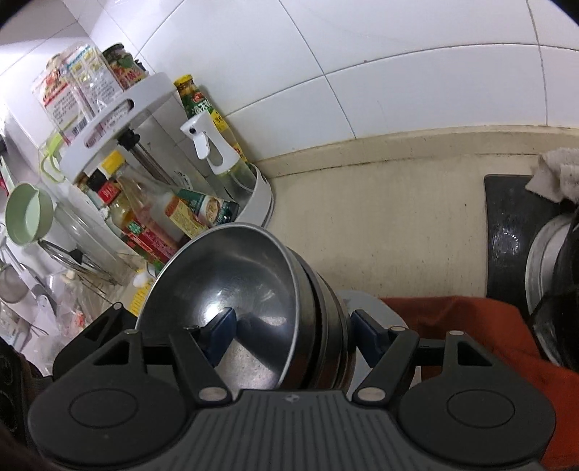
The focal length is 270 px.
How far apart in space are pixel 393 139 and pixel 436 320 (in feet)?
0.955

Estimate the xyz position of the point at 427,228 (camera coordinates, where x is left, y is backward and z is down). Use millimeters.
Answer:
(-166, -299, -28)

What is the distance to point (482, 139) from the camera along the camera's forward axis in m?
0.297

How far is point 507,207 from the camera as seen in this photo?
0.242 m

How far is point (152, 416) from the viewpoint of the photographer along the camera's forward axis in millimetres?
45

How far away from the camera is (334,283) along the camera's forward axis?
321mm

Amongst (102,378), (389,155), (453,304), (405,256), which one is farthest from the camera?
(389,155)

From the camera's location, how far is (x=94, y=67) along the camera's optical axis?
22.7 cm

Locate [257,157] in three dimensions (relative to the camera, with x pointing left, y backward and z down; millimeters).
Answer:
(75, -566, -205)

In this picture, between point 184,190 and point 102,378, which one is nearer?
point 102,378

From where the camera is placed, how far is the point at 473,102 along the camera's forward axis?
27.2cm

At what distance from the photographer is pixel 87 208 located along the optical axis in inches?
19.47

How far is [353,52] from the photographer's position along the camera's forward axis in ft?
0.979

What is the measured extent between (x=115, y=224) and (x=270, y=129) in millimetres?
332

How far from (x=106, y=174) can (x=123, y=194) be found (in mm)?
51

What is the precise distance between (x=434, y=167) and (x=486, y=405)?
389 mm

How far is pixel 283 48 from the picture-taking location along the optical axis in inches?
13.01

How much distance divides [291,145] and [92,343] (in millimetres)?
468

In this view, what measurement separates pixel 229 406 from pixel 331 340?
5.7cm

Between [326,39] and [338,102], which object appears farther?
[338,102]

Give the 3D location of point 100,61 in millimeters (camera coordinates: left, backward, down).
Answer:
(259, -226, -257)

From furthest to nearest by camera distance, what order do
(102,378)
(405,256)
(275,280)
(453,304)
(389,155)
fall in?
(389,155), (405,256), (453,304), (275,280), (102,378)

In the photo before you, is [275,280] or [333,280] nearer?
[275,280]
